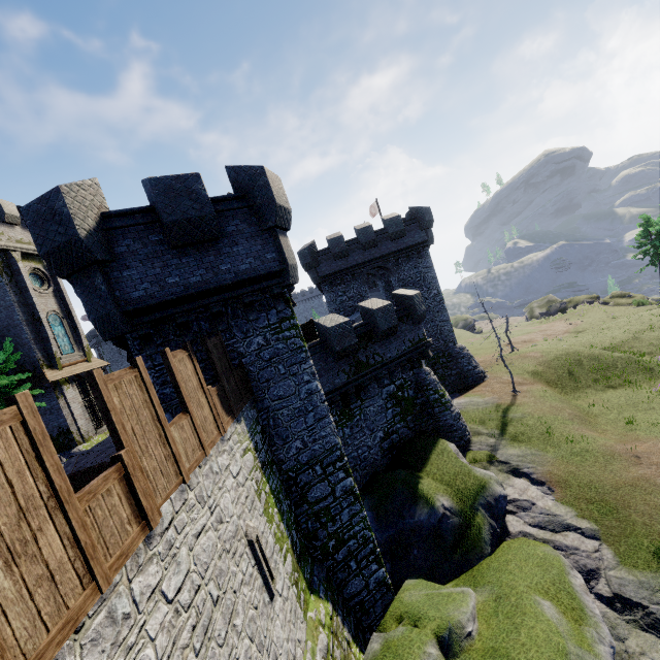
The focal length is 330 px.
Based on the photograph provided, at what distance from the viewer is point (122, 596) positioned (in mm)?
3645

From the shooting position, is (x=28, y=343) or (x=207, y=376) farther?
(x=28, y=343)

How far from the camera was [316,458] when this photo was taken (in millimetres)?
11227

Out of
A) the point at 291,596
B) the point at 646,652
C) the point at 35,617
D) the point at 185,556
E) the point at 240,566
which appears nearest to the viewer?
the point at 35,617

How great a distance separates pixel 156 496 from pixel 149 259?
253 inches

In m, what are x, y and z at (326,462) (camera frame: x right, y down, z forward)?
(-0.12, 4.58, 11.40)

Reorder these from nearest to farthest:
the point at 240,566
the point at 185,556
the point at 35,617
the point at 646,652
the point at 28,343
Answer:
the point at 35,617
the point at 185,556
the point at 240,566
the point at 646,652
the point at 28,343

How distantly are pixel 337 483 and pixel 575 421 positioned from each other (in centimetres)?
1633

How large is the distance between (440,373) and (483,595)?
1902 cm

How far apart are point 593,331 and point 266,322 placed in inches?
1622

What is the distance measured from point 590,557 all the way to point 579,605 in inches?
130

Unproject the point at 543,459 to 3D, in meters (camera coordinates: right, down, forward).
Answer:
(10.99, 6.65, 16.95)

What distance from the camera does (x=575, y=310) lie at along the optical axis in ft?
176

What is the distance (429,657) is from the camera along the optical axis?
29.0 ft

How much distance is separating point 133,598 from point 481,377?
28459mm

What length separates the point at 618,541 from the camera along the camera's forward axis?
12.4 m

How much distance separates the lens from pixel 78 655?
302 cm

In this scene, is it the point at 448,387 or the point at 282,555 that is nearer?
the point at 282,555

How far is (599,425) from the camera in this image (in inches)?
760

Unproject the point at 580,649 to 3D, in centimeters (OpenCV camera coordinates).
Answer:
(636, 812, 839)

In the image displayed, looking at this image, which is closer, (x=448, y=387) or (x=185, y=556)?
(x=185, y=556)

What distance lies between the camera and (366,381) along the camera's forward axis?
59.8ft

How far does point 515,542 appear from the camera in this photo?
13586 mm
